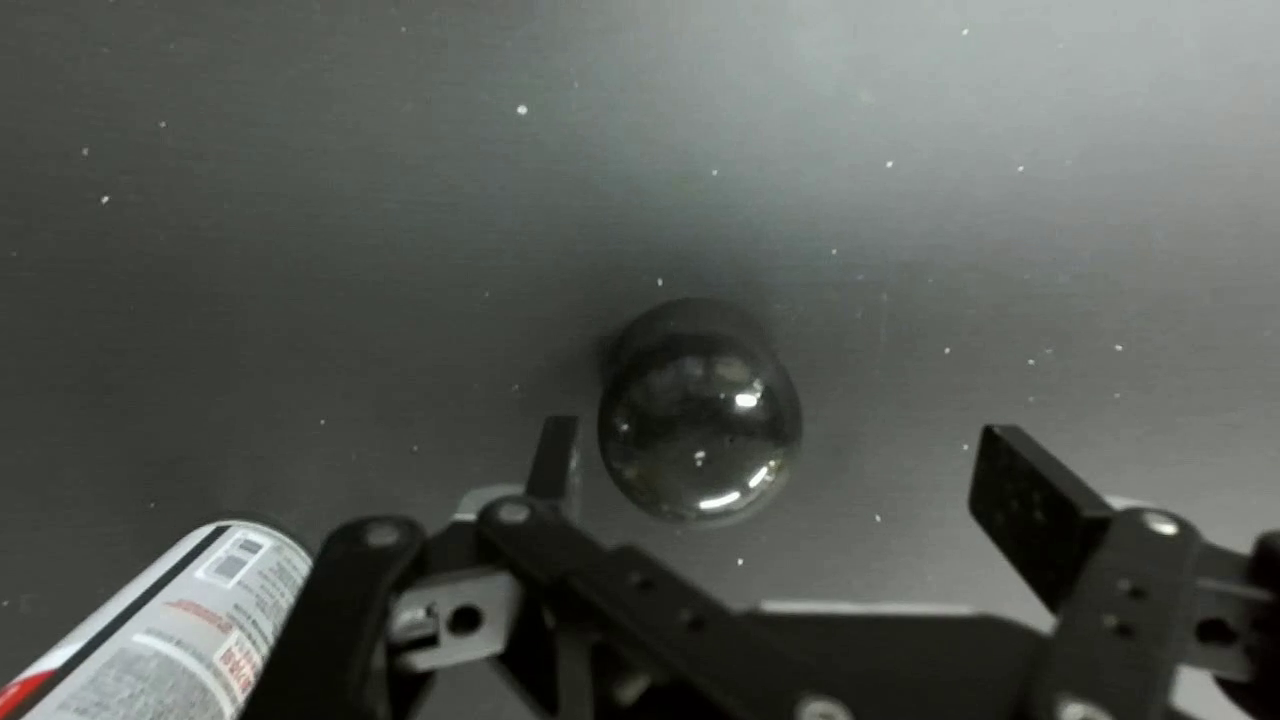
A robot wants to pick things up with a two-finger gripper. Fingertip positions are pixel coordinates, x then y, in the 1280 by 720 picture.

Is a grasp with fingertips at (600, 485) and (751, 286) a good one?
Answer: Yes

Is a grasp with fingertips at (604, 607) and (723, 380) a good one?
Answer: No

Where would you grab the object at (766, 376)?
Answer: [[564, 427], [830, 386]]

